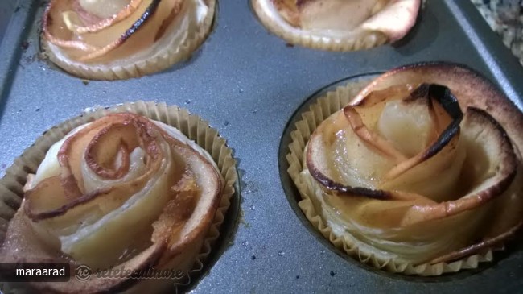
object width the pleated paper liner seen at (315, 203)	2.3 inches
range to the pleated paper liner seen at (315, 203)	9.3 inches
